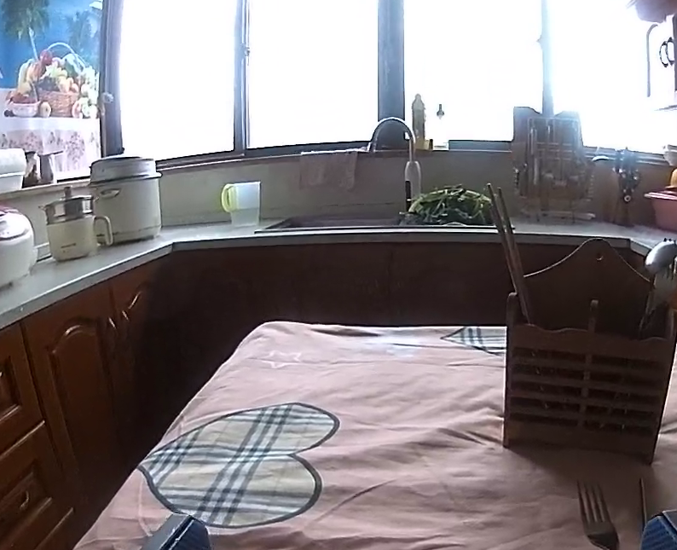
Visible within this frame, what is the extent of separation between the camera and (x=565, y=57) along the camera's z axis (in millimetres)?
2025

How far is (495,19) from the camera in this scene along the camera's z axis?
2056mm

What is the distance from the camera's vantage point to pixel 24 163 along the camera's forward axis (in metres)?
1.637

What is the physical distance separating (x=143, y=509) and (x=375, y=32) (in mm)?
2210

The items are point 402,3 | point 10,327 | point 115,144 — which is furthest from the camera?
point 115,144

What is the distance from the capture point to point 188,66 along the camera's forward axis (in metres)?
2.329

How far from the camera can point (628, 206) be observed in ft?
5.654

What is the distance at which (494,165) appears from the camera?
1.955m

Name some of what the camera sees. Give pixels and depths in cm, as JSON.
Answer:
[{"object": "pink cloth", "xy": [413, 488], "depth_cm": 37.9}, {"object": "fork", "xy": [604, 539], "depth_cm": 29.5}, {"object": "wooden utensil holder", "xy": [587, 385], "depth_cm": 39.8}, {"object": "ladle", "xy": [664, 266], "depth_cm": 39.4}]

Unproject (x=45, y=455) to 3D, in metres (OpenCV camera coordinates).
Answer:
(-0.685, 0.371, 1.018)

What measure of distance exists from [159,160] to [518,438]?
232.5cm

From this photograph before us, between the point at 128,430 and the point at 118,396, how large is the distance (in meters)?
0.112

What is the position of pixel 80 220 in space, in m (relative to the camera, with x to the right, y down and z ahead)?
(-0.811, -0.197, 1.513)

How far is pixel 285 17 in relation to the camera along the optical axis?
2.219m

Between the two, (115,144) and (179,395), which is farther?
(115,144)

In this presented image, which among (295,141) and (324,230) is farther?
(295,141)

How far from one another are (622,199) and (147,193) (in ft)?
5.583

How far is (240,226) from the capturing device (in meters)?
1.913
